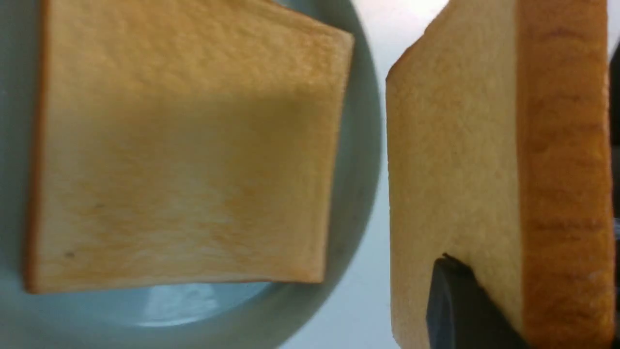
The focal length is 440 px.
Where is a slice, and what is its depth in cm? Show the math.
Location: (194, 85)
Opposite edges: (38, 138), (334, 160)
Span in pixels = √((334 − 38)² + (160 − 138)²) = 297 px
Actual span ≈ 11.0 cm
Depth = focal length × actual span / span in pixels = 440 × 11.0 / 297 = 16.3 cm
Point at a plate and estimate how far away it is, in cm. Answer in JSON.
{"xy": [194, 315], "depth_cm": 18.3}
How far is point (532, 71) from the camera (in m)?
0.080
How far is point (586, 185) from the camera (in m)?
0.079
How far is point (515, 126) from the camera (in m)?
0.083
